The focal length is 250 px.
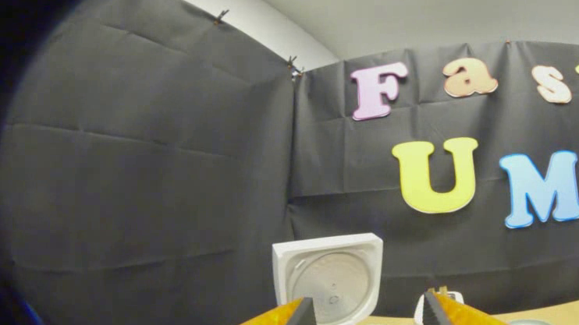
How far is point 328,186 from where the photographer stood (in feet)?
3.79

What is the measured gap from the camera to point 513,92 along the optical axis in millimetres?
711

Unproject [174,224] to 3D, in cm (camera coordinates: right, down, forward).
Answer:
(-42.1, 22.6, 79.3)

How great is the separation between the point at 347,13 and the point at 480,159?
250.4 cm

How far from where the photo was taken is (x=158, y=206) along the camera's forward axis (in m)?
0.76

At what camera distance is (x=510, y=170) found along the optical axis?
0.66 metres

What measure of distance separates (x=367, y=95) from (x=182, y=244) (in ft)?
3.68

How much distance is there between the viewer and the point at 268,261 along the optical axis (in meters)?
1.07

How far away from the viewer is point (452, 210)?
76.5 centimetres

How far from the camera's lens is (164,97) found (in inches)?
32.34

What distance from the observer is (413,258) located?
2.647 feet

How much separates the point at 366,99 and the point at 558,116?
93.3 centimetres

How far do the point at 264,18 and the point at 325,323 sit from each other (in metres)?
2.92

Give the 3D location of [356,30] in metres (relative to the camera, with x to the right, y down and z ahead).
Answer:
(0.664, -1.855, 2.591)

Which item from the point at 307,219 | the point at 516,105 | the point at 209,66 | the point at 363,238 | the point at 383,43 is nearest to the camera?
the point at 363,238

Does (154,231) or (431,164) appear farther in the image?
(431,164)

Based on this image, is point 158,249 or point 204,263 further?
point 204,263

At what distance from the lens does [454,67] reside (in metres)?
0.92

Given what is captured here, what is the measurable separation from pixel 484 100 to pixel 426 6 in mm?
1846

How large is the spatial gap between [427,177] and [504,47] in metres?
0.91

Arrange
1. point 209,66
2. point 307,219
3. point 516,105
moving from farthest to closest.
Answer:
point 307,219 > point 209,66 > point 516,105

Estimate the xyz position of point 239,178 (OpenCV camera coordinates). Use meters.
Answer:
(-0.219, 0.072, 1.079)

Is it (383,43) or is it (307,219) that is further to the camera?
(383,43)
